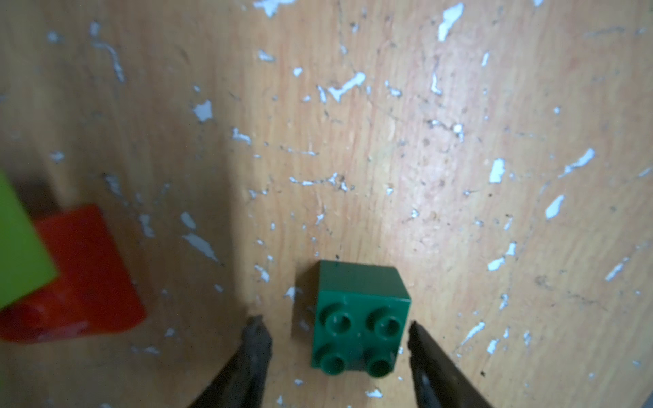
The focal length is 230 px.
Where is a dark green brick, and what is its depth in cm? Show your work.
Pixel: (364, 299)
Edges: (316, 316), (405, 324)
Size in pixels = √((405 − 316)² + (324 − 316)²) = 89 px
Real size ≈ 3.0 cm
Depth = focal length × real size / size in pixels = 230 × 3.0 / 89 = 7.8 cm
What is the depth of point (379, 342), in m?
0.080
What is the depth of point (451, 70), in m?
0.075
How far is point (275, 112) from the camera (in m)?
0.075
